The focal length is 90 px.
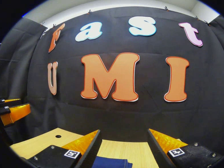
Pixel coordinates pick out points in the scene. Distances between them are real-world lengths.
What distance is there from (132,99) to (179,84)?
0.999 feet

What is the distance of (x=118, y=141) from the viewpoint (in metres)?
0.537

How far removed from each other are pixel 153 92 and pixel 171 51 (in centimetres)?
31.9

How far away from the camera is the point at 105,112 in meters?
0.526

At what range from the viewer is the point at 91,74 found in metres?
0.530

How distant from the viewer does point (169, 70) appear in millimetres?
444

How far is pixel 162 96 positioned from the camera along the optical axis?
0.453m

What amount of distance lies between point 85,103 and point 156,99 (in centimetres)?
42.7

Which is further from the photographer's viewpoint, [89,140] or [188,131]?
[188,131]

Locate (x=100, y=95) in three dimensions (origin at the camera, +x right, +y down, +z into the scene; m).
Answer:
(-0.068, 0.077, 0.523)

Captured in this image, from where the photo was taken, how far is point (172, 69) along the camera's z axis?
1.438 ft

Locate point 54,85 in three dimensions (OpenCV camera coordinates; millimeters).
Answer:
(-424, 6, 583)

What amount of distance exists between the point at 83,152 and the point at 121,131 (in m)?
0.528

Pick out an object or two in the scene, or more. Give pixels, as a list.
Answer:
- wooden table [138,162]

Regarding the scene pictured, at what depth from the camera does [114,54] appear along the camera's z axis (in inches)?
20.04

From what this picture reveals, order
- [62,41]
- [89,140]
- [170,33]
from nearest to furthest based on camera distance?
1. [89,140]
2. [170,33]
3. [62,41]

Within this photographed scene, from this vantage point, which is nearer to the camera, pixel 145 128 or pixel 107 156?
pixel 107 156

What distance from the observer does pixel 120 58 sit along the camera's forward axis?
0.497 m
